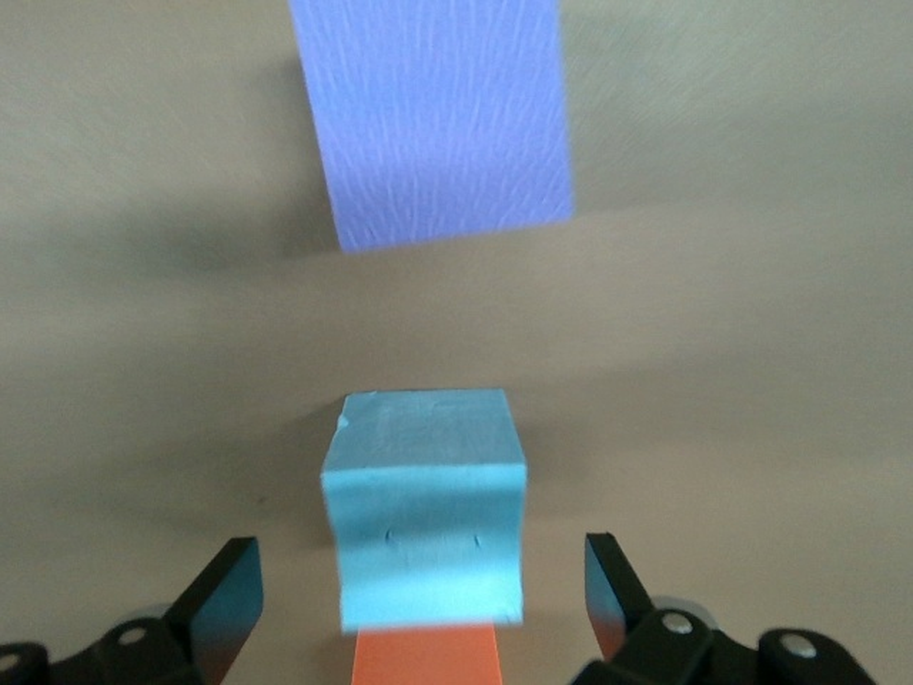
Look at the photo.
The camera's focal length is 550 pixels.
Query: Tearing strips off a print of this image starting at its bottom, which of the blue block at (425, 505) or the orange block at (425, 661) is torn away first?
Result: the orange block
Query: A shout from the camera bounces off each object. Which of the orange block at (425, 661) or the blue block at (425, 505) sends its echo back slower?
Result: the orange block
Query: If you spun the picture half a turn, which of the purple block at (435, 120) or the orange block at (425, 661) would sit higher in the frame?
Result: the orange block
